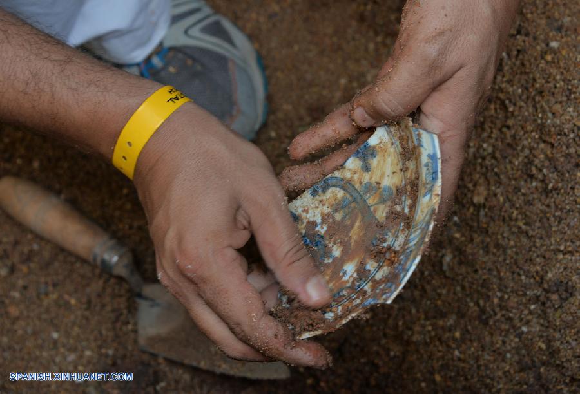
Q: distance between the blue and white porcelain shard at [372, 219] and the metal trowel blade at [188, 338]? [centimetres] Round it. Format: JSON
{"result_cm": 22}

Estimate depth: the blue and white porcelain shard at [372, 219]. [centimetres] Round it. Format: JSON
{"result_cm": 46}

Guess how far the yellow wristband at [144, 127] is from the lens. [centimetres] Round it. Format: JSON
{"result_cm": 44}

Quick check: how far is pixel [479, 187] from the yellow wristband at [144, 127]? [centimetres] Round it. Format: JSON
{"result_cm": 24}

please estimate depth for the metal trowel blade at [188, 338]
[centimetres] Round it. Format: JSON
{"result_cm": 60}

